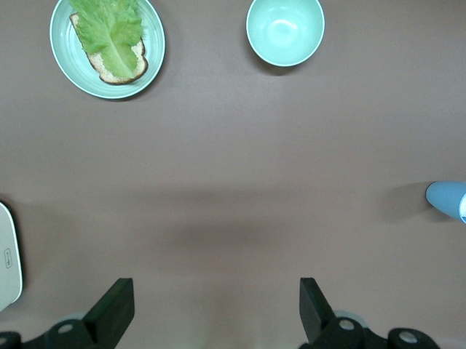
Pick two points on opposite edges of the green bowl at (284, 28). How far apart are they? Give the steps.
True size ≈ 13.5 cm
Opposite edges: (247, 33), (323, 33)
Size in the image = 323 - 247 = 76 px
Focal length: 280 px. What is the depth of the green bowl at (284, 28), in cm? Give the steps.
Distance = focal length * true size / size in the image = 280 * 13.5 / 76 = 49.7 cm
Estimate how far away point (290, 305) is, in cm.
63.9
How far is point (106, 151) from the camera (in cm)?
55.8
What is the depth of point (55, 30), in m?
0.500
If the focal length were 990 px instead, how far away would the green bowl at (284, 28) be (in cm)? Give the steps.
Distance = focal length * true size / size in the image = 990 * 13.5 / 76 = 175.9 cm
